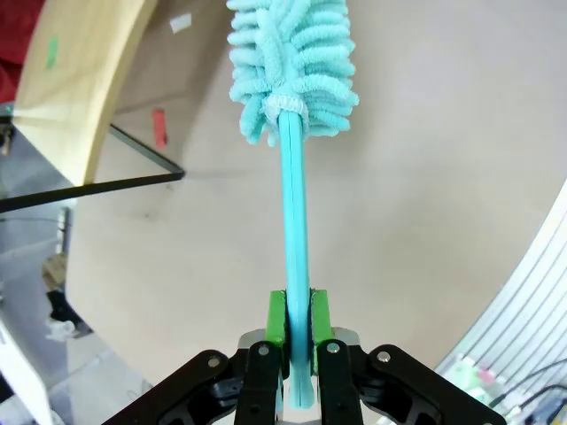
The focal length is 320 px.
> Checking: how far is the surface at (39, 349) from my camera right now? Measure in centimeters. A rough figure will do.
Around 246 centimetres
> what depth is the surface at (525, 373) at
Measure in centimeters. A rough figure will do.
Around 42 centimetres
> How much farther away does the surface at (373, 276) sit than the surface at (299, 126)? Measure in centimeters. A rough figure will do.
Around 21 centimetres
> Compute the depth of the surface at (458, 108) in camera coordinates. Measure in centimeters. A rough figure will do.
Around 28 centimetres
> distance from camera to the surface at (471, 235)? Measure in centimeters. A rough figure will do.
Around 30 centimetres
